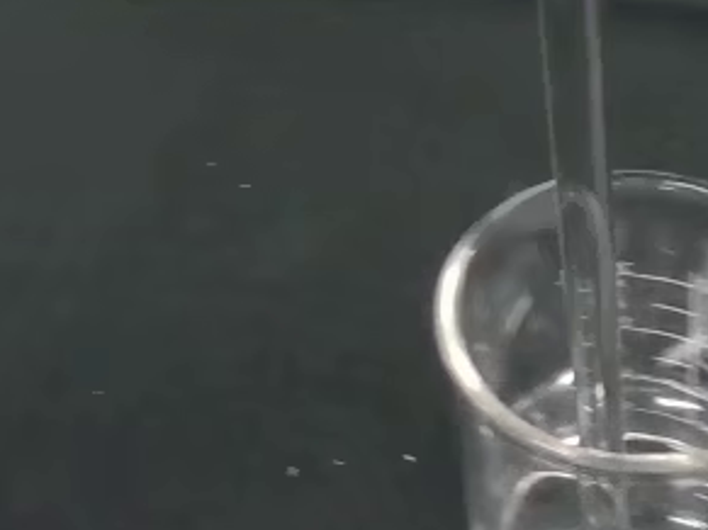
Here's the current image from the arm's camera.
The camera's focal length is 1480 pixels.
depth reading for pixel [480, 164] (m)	0.42
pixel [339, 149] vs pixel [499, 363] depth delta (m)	0.14
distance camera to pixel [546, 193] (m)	0.28
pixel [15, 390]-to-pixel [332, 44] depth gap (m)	0.08
